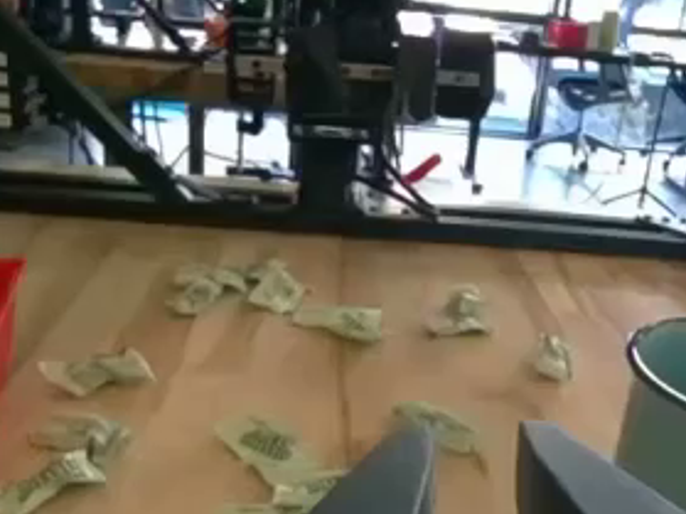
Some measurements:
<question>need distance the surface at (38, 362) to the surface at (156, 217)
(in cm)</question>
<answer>28.3 cm.</answer>
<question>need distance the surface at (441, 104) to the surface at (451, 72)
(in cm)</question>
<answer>2.3 cm.</answer>
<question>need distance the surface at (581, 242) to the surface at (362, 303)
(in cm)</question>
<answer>27.2 cm.</answer>
